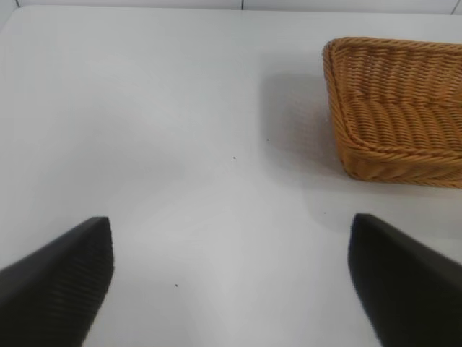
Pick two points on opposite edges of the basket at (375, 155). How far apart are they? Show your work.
True size ≈ 18.1 cm
Opposite edges: (392, 39), (392, 182)
Size in the image = 182 - 39 = 143 px
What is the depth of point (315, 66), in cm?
57.3
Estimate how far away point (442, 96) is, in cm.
50.7
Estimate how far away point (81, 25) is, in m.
0.605
